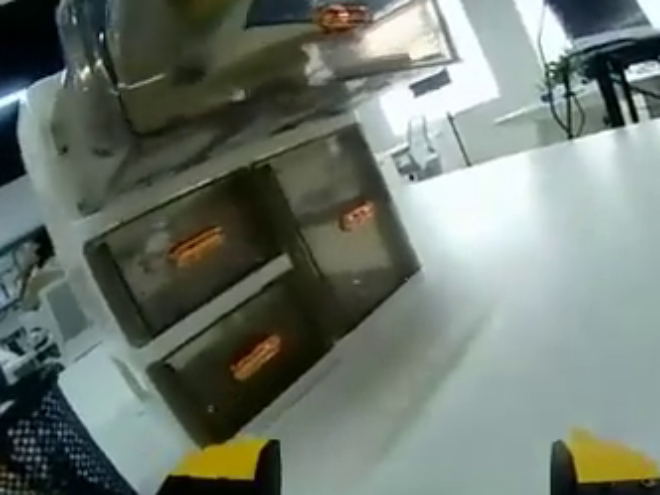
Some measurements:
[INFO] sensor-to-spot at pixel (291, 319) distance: 259 millimetres
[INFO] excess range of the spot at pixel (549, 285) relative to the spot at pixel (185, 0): 108 millimetres
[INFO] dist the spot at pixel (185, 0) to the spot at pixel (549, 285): 240 millimetres
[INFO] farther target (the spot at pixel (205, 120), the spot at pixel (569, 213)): The spot at pixel (569, 213)
